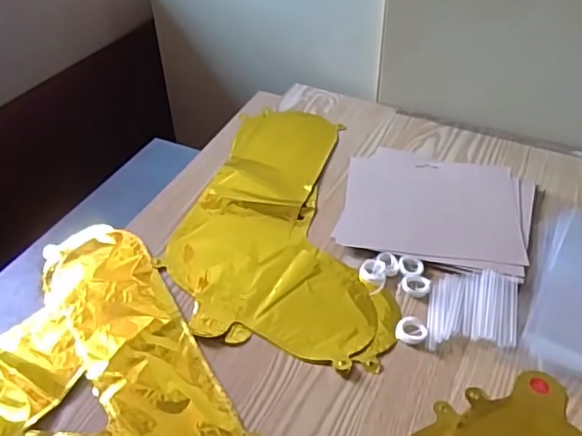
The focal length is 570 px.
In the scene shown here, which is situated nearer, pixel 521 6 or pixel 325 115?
pixel 521 6

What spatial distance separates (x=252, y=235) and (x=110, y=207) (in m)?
0.235

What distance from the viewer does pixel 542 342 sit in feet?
1.880

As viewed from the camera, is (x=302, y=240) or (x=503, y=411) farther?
(x=302, y=240)

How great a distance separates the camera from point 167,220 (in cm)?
69.8

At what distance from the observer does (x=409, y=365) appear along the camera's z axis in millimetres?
556

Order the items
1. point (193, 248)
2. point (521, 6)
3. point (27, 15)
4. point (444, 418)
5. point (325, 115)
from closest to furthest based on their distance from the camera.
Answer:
point (444, 418)
point (193, 248)
point (521, 6)
point (325, 115)
point (27, 15)

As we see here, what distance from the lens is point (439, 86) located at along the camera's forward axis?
2.771ft

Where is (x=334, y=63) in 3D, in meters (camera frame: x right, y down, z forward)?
(0.075, -0.275, 1.020)

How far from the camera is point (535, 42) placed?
30.68 inches

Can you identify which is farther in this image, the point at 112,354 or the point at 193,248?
the point at 193,248

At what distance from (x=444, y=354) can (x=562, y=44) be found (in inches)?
17.93

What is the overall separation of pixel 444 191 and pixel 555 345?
0.227 m

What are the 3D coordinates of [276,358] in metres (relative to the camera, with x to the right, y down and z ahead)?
(-0.015, 0.134, 0.561)

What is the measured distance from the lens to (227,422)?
1.658ft

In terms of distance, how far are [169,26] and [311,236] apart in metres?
0.620

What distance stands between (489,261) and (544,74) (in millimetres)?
309

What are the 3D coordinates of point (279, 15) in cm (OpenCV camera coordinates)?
(-2.2, -36.9, 103.1)

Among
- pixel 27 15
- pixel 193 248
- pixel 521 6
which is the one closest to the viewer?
pixel 193 248

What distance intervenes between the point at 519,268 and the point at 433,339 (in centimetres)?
13.8

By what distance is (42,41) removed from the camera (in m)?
1.063

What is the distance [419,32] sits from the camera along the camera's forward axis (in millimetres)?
811

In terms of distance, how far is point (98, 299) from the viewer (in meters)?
0.608
